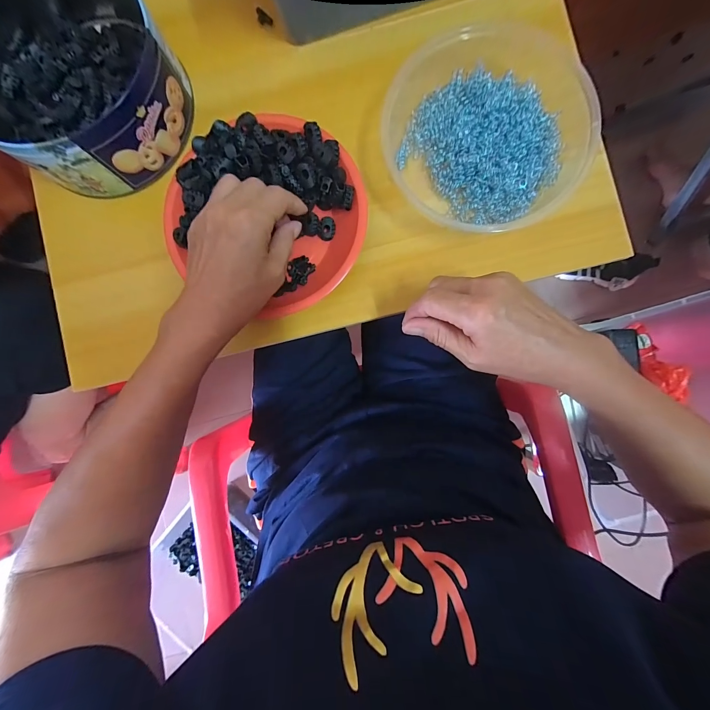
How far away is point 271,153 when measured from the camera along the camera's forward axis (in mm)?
291

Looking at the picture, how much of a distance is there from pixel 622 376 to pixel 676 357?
532 mm

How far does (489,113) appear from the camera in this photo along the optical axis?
0.294 meters

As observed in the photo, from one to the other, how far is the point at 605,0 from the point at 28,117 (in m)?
1.295

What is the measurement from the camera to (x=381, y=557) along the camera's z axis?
20.7cm

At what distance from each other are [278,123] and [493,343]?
28.6cm

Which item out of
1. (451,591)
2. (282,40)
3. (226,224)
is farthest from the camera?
(282,40)

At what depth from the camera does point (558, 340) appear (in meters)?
0.220

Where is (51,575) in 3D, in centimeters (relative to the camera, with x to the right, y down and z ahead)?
(-20.3, 14.7, 20.7)

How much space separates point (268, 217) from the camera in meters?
0.234

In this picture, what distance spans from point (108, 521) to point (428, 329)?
0.288 meters

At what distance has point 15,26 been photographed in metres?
0.324

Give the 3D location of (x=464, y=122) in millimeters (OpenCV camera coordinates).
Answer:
(106, -225, 299)

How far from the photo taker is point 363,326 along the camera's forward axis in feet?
1.677

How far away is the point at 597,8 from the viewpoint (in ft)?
2.685

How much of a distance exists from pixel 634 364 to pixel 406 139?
0.552m

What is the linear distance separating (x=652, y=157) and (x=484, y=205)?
0.904 m

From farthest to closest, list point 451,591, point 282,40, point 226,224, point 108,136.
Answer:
point 282,40
point 108,136
point 226,224
point 451,591

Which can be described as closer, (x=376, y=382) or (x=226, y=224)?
(x=226, y=224)

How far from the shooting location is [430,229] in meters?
0.316

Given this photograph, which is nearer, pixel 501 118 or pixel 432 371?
pixel 501 118

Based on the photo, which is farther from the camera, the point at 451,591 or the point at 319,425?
the point at 319,425

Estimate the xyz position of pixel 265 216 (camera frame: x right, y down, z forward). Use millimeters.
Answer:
(-67, -104, 231)
